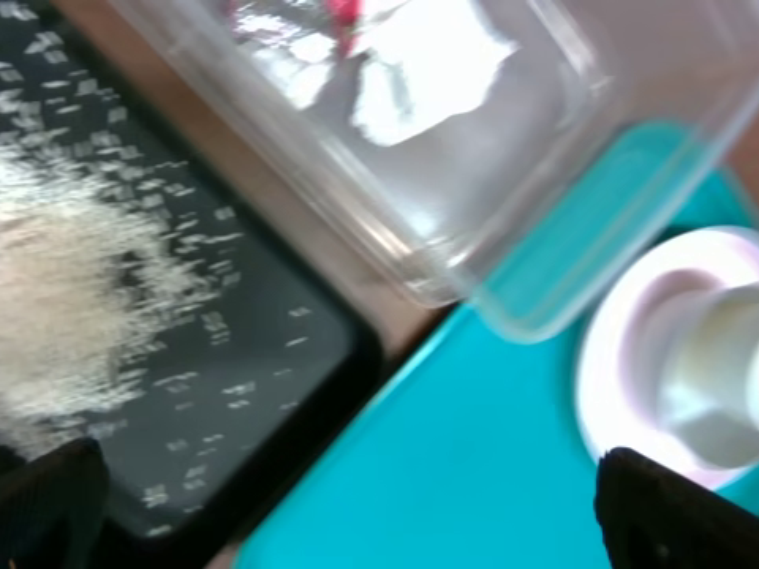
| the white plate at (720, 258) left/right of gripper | Right |
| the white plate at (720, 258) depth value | 13.6 inches |
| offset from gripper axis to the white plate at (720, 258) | Right 9.8 inches; down 2.5 inches |
